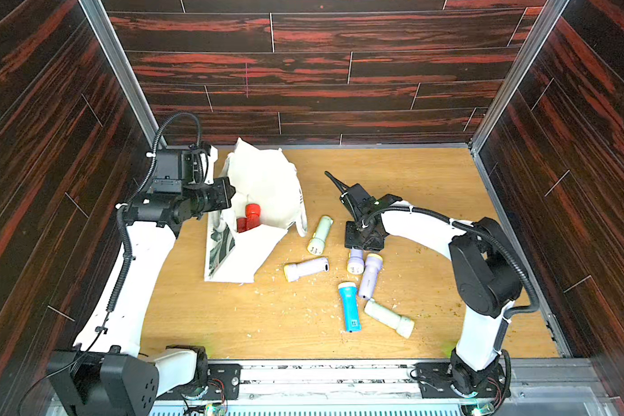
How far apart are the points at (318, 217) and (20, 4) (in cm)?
84.3
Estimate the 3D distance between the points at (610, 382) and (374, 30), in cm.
99.7
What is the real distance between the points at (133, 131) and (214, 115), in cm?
26.5
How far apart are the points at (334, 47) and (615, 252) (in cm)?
81.3
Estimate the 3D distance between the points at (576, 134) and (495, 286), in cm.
54.5
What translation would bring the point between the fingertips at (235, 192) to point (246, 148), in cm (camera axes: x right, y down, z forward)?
1.4, -10.8, 6.8
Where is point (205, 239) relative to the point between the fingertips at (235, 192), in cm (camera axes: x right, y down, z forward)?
-11.2, 13.6, 14.7
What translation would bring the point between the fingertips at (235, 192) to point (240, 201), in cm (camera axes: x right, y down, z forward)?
-3.4, 3.9, 23.8
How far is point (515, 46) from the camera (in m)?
0.95
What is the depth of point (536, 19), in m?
0.89
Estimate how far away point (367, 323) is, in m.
0.83
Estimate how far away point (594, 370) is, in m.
0.77
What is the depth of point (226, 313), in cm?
85.1
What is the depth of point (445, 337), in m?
0.81
